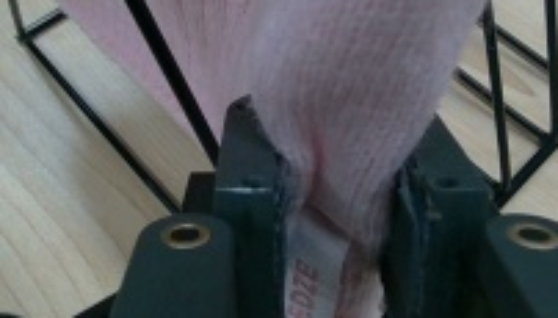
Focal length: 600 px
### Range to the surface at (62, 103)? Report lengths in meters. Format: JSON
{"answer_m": 0.245}

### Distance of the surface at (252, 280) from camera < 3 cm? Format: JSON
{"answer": false}

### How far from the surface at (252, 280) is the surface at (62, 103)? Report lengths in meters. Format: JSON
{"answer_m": 0.190}

